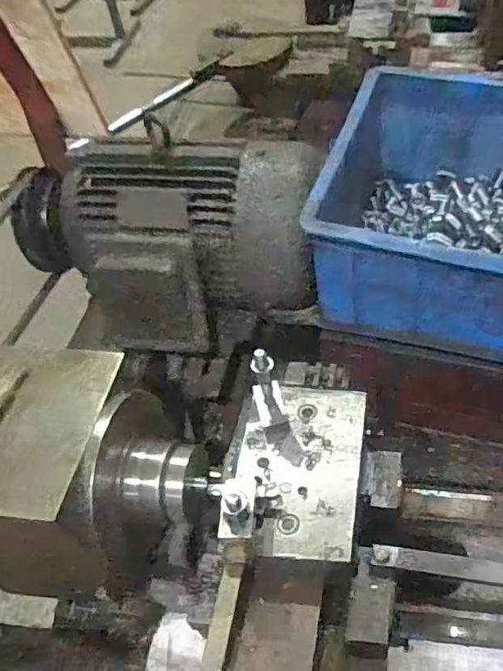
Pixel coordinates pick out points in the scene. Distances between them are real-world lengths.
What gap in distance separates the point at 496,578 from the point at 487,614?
3.4cm

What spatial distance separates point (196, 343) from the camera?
0.703 metres

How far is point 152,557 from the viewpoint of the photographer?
522mm

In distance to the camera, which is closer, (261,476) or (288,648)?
(288,648)

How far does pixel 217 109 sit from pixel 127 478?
1116 mm

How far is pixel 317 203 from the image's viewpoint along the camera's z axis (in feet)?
1.923

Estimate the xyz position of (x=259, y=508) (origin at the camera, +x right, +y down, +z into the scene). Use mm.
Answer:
(6, 151, 478)

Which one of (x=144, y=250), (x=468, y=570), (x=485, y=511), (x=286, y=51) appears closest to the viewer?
(x=468, y=570)

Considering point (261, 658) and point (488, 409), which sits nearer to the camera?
point (261, 658)

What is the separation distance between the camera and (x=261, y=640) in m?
0.444

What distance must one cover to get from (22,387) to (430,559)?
37.9 centimetres

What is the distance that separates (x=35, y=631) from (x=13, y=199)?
0.519 metres

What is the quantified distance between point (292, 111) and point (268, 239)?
733mm

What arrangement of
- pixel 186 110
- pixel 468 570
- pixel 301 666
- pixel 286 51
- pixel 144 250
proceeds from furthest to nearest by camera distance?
pixel 186 110 → pixel 286 51 → pixel 144 250 → pixel 468 570 → pixel 301 666

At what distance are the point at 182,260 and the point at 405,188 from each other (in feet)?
1.070

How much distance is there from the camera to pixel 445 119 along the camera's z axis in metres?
0.774

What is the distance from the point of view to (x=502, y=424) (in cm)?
66.6

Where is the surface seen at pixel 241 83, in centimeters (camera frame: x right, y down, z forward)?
(-1.1, -50.7, 131.4)

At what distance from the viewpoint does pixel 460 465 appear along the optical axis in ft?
2.283

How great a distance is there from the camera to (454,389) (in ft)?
2.171

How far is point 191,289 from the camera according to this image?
0.675 metres

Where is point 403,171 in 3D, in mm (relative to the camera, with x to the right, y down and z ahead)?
(207, -215, 797)
